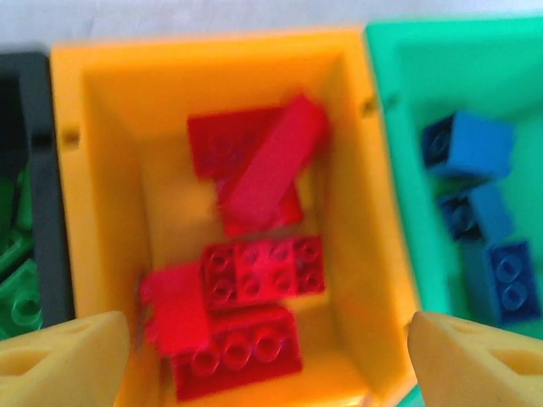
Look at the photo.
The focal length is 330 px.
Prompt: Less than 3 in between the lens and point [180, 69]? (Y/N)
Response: N

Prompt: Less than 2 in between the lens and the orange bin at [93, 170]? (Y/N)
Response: N

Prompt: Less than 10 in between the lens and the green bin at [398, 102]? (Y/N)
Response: Y

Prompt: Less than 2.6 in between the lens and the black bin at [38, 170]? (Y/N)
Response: N

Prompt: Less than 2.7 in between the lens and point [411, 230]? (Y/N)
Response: N

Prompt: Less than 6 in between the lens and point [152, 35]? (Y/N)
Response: N

